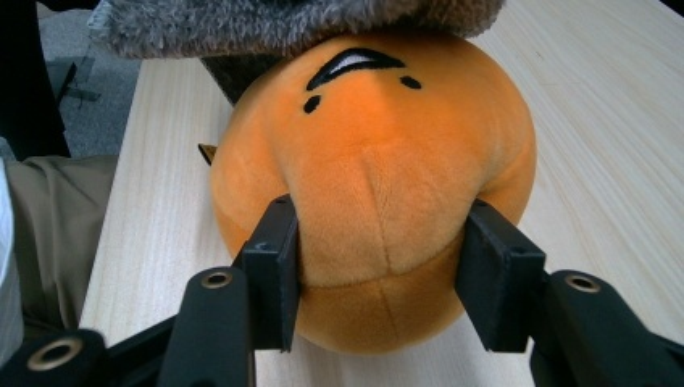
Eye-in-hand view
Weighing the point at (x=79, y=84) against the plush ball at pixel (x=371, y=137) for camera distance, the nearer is the plush ball at pixel (x=371, y=137).
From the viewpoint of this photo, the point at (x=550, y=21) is 0.380m away.
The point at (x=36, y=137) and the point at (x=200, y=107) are 0.316m apart.
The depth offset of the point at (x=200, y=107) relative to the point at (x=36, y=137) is -0.174m.
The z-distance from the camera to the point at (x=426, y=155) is 0.077m.
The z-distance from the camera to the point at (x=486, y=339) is 0.075m.
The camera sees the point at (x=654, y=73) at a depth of 0.339m.
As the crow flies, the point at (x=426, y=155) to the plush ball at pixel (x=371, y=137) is 0.013m.
